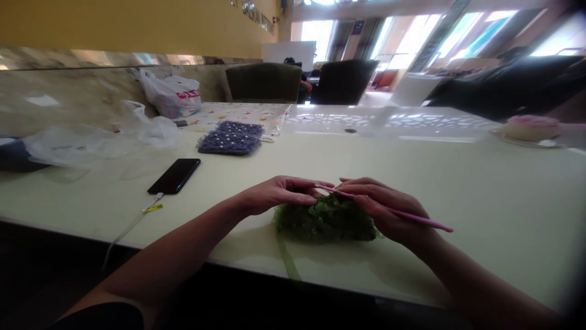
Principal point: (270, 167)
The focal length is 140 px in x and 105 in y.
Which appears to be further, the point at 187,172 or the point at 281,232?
the point at 187,172

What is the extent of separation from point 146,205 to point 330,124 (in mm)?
5825

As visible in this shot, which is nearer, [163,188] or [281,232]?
[281,232]

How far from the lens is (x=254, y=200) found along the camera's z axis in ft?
0.67

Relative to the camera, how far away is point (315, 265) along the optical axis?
226 millimetres

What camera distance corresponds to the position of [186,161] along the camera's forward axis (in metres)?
0.46

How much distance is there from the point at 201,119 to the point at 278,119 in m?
0.46

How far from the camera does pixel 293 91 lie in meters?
1.33

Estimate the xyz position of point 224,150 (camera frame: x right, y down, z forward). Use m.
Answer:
(-0.161, -0.080, 0.499)

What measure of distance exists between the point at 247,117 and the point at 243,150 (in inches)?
19.49

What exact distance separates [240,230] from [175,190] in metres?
0.23

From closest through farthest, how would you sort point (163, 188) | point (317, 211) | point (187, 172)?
1. point (317, 211)
2. point (163, 188)
3. point (187, 172)

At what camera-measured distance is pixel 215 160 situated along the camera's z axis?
480 mm

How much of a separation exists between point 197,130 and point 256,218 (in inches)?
25.63

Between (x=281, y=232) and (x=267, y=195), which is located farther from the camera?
(x=281, y=232)

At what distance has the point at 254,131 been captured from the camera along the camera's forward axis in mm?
607

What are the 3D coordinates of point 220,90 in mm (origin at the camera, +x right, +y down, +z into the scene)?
(-517, -1061, 1477)

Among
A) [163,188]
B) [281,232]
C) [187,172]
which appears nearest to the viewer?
[281,232]

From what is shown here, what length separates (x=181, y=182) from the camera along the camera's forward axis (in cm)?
39.1

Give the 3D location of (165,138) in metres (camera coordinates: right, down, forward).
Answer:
(-0.350, -0.131, 0.473)

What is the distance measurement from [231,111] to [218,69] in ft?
2.82

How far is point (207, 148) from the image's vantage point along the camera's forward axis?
0.51 metres

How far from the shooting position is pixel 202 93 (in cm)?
122.5
